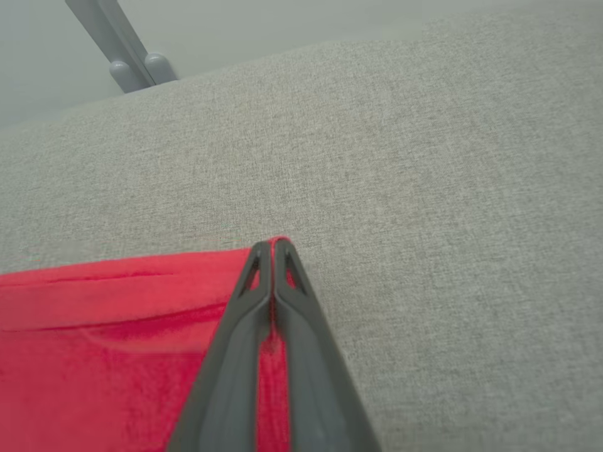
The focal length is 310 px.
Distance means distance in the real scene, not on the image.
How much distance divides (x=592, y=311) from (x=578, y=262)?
0.074 feet

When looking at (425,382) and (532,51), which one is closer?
(425,382)

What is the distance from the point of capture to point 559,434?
0.126 m

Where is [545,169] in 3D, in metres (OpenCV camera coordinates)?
(0.130, -0.030, 0.179)

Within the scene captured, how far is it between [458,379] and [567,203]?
0.350ft

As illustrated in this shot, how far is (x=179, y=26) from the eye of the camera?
0.461 meters

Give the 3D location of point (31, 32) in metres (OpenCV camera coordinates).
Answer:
(-0.430, -0.313, 0.427)

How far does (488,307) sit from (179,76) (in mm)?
581

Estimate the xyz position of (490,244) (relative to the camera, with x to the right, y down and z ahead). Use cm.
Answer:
(9.0, 0.9, 16.1)

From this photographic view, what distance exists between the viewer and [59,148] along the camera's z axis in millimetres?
228

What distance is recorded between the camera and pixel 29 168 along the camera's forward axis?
8.61 inches

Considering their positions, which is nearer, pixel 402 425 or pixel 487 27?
pixel 402 425

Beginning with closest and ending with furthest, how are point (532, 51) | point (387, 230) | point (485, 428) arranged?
point (485, 428) → point (387, 230) → point (532, 51)

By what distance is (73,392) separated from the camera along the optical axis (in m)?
0.132

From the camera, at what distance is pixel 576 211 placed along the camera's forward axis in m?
0.167

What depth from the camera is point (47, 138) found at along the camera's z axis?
23.8 centimetres

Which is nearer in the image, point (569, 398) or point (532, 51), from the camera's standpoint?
point (569, 398)

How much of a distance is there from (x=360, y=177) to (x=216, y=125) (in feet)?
0.361

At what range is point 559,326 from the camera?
14.3 centimetres

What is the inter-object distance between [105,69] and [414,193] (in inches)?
23.27

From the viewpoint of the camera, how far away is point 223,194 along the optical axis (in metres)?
0.185

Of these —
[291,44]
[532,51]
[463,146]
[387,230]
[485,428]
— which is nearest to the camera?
[485,428]

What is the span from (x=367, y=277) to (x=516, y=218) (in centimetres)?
8.1
